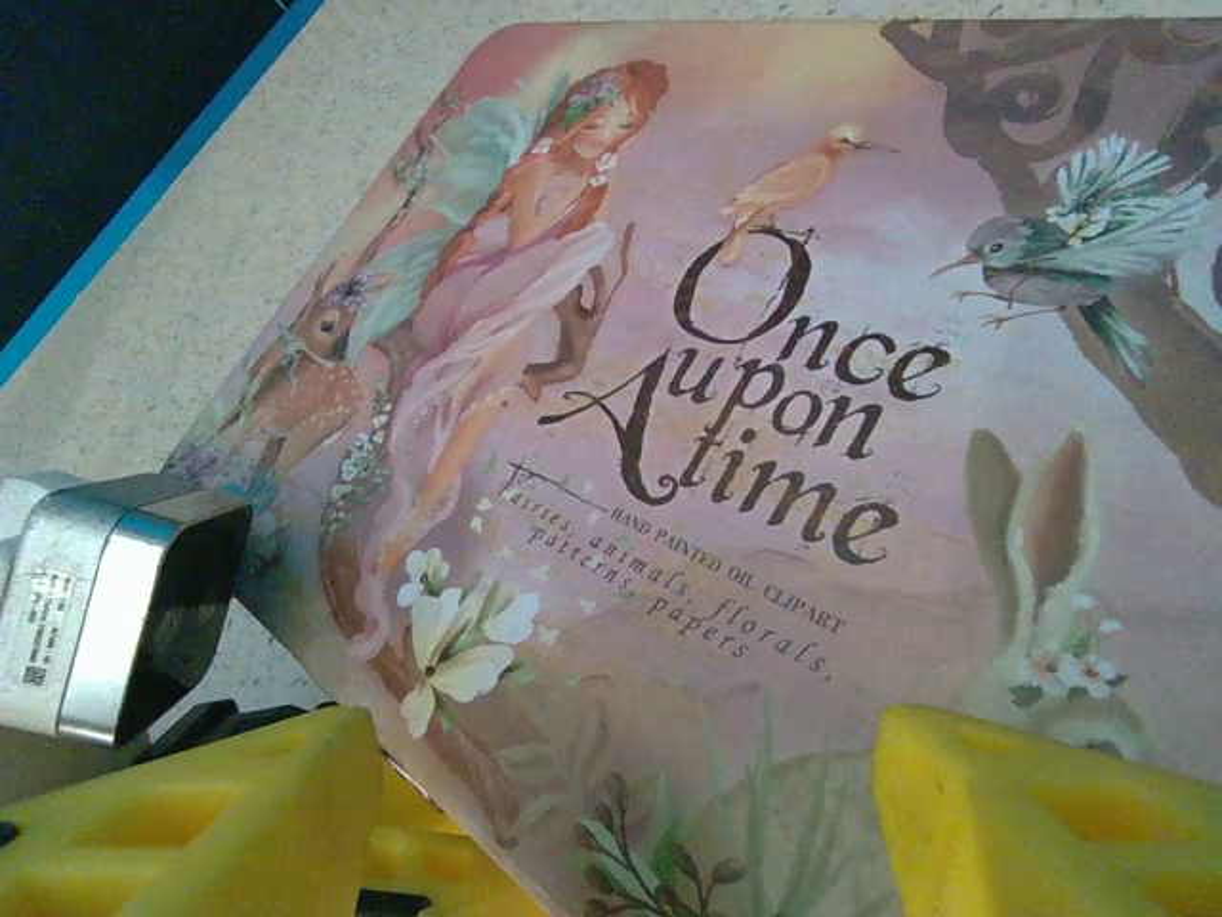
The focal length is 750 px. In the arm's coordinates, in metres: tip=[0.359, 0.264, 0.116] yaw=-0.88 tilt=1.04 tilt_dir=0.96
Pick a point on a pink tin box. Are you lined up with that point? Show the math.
Pink tin box: pixel (802, 251)
Spot straight below the gripper: (685, 766)
Gap right in the picture: about 0.030 m
Gap up in the picture: about 0.088 m
Picture right, in the arm's axes = (cos(yaw), sin(yaw)) = (cos(-0.88), sin(-0.88)) = (0.637, -0.771)
Picture up, in the arm's axes = (-sin(yaw), cos(yaw)) = (0.771, 0.637)
Move = gap right * picture right + gap up * picture up = 0.030 * (0.637, -0.771) + 0.088 * (0.771, 0.637) = (0.087, 0.033) m
New position = tip + move = (0.359, 0.264) + (0.087, 0.033) = (0.446, 0.297) m
Distance to move = sqrt(0.087^2 + 0.033^2) = 0.093 m
Lined up (within 0.02 m)? 0.093 >= 0.02, so no
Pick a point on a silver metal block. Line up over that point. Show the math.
Silver metal block: pixel (125, 595)
Spot straight below the gripper: (685, 766)
Gap right in the picture: about -0.091 m
Gap up in the picture: about 0.030 m
Picture right, in the arm's axes = (cos(yaw), sin(yaw)) = (cos(-0.88), sin(-0.88)) = (0.637, -0.771)
Picture up, in the arm's axes = (-sin(yaw), cos(yaw)) = (0.771, 0.637)
Move = gap right * picture right + gap up * picture up = -0.091 * (0.637, -0.771) + 0.030 * (0.771, 0.637) = (-0.035, 0.089) m
New position = tip + move = (0.359, 0.264) + (-0.035, 0.089) = (0.324, 0.353) m
Distance to move = sqrt((-0.035)^2 + 0.089^2) = 0.096 m
Already lined up (within 0.02 m)? 0.096 >= 0.02, so no
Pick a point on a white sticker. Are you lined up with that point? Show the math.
White sticker: pixel (39, 633)
Spot straight below the gripper: (685, 766)
Gap right in the picture: about -0.105 m
Gap up in the picture: about 0.024 m
Picture right, in the arm's axes = (cos(yaw), sin(yaw)) = (cos(-0.88), sin(-0.88)) = (0.637, -0.771)
Picture up, in the arm's axes = (-sin(yaw), cos(yaw)) = (0.771, 0.637)
Move = gap right * picture right + gap up * picture up = -0.105 * (0.637, -0.771) + 0.024 * (0.771, 0.637) = (-0.048, 0.096) m
New position = tip + move = (0.359, 0.264) + (-0.048, 0.096) = (0.311, 0.360) m
Distance to move = sqrt((-0.048)^2 + 0.096^2) = 0.107 m
Lined up (within 0.02 m)? 0.107 >= 0.02, so no
